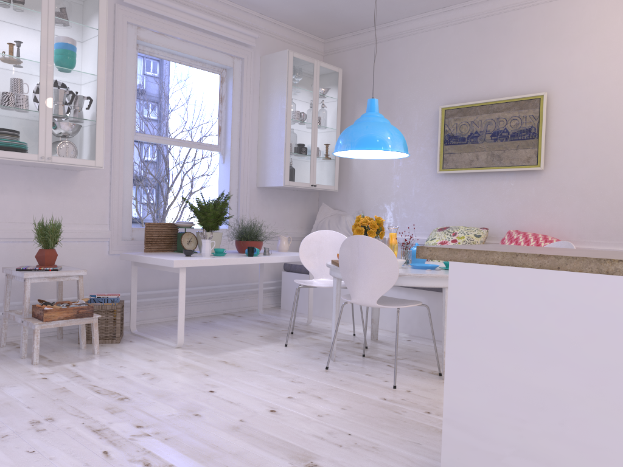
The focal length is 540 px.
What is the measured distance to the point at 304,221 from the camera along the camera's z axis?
19.7 feet

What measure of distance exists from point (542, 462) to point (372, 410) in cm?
111

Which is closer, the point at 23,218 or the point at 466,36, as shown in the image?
the point at 23,218

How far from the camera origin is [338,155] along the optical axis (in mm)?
4097

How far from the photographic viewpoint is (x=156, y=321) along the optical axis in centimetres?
460

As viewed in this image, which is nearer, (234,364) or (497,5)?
(234,364)

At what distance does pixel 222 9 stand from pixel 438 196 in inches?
106

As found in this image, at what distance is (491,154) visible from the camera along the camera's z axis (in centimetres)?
470

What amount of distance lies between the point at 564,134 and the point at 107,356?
3.81 metres

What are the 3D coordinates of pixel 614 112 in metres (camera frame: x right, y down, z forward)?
(2.30, -0.92, 4.11)

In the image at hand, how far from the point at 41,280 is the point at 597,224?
402 cm

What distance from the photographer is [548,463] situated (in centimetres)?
162

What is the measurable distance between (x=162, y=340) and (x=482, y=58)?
3.63m

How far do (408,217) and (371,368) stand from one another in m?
2.27

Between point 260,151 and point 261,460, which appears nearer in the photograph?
point 261,460

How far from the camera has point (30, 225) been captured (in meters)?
3.89

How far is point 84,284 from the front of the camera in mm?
4203

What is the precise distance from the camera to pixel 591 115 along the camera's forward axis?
4214 mm

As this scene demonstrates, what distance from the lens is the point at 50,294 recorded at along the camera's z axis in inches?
158

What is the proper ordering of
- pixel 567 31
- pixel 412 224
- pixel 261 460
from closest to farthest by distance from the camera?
pixel 261 460
pixel 567 31
pixel 412 224

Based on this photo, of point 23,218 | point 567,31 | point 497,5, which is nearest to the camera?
point 23,218

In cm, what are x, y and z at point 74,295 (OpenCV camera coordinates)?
(-182, 48, 415)

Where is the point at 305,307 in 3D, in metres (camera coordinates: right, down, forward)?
(-0.06, 0.73, 5.27)
